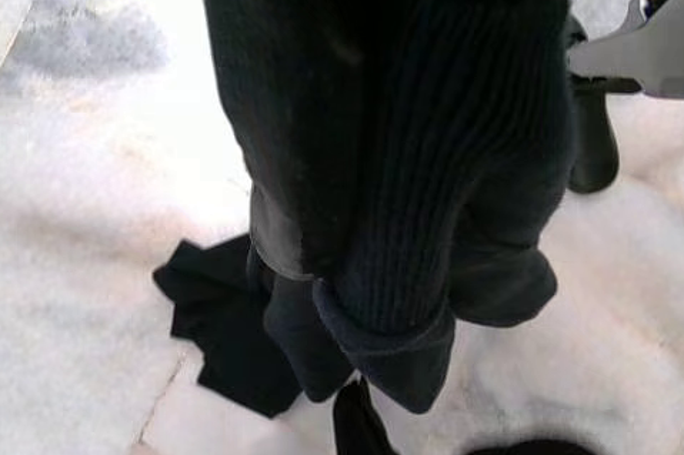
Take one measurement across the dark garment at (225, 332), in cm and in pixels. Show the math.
True size ≈ 17.3 cm
Edges: (196, 247), (251, 408)
Size in the image = √((251 − 196)² + (408 − 247)²) = 170 px
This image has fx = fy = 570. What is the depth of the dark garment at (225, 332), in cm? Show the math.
Depth = focal length × true size / size in the image = 570 × 17.3 / 170 = 58.0 cm
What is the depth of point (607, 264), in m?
0.59
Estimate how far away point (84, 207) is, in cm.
58.1
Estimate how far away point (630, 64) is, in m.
0.41
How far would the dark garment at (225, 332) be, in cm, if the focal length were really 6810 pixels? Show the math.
Depth = focal length × true size / size in the image = 6810 × 17.3 / 170 = 693.0 cm
